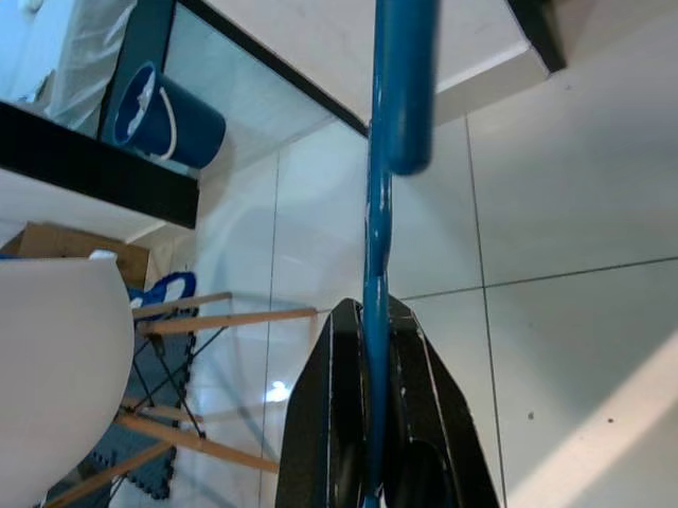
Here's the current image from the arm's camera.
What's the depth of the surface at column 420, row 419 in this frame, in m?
~0.07 metres.
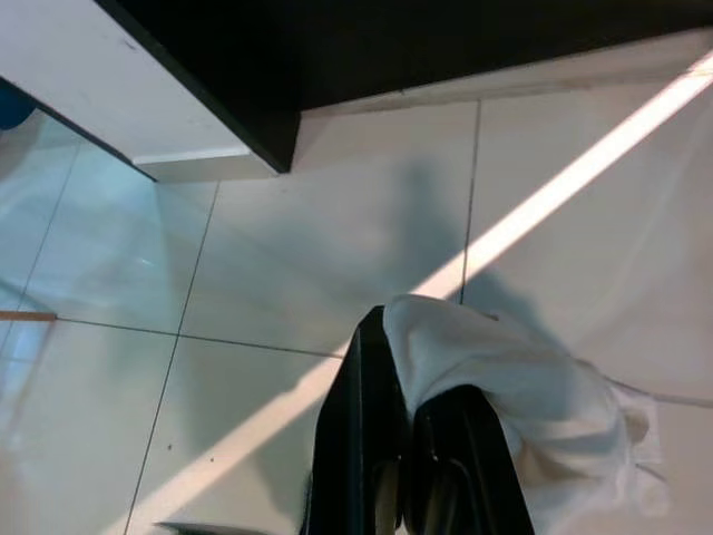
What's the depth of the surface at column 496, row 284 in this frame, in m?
~0.79 metres.
